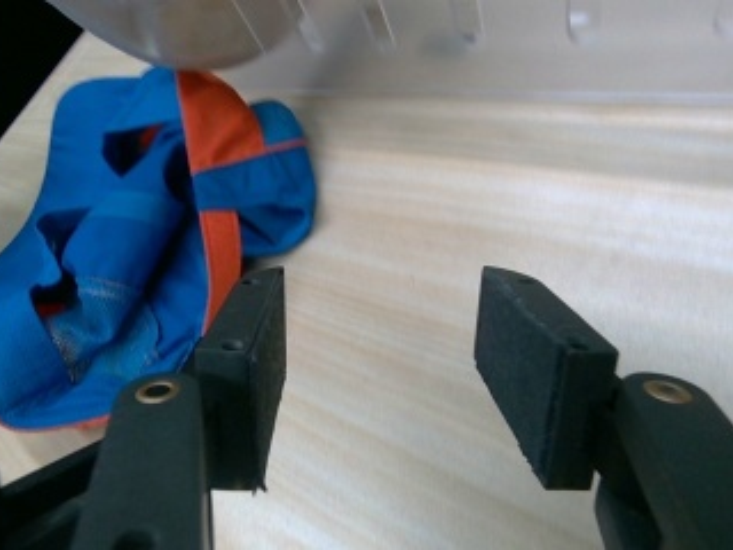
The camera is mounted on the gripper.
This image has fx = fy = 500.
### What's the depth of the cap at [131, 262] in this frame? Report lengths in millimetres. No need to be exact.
217 mm.

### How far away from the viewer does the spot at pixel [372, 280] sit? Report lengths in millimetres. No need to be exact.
191 mm.

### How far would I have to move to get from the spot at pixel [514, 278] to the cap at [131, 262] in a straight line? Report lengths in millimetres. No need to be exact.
178 mm.

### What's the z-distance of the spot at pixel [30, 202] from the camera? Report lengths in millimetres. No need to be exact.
354 mm.

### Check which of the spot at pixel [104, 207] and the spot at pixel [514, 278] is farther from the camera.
The spot at pixel [104, 207].

